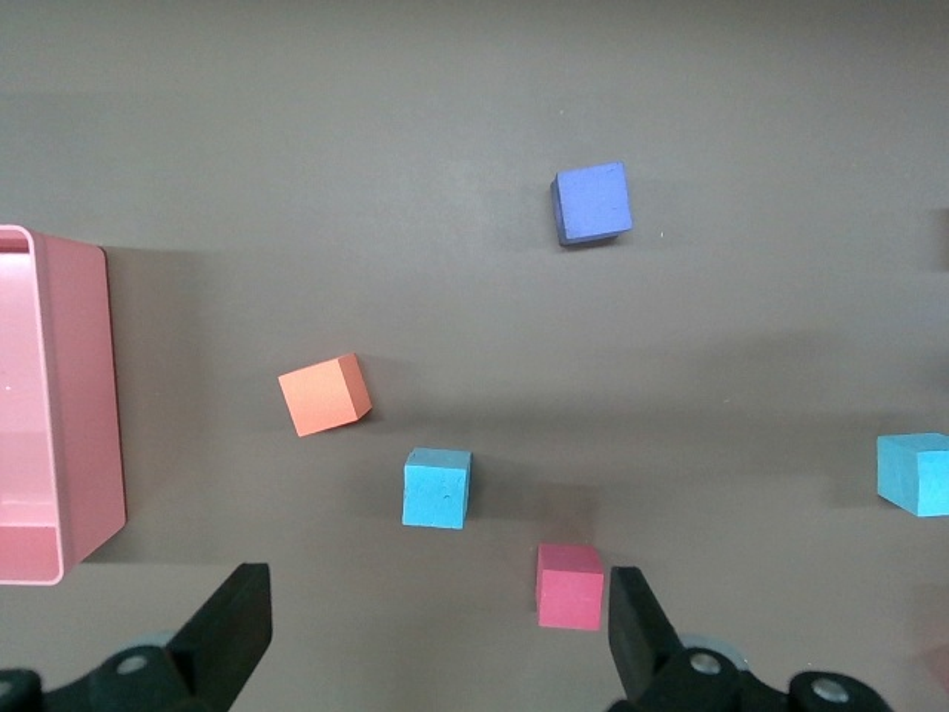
the blue block at (436, 473) approach-axis distance ahead of gripper	0.367 meters
lateral correction for the blue block at (436, 473)	Left
